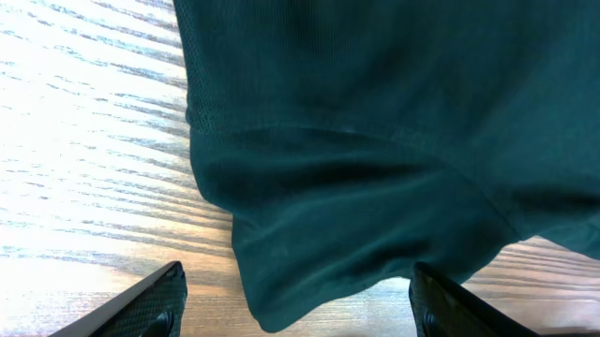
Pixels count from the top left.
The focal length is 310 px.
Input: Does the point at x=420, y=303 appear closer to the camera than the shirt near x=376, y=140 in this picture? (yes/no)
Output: yes
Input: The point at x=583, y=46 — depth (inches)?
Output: 5.2 in
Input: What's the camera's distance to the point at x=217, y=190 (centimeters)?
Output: 13.3 cm
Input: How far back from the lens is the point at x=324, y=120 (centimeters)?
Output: 12.6 cm
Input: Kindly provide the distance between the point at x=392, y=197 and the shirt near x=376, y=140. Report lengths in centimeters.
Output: 4.1 cm
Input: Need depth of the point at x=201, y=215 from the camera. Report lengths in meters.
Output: 0.147 m
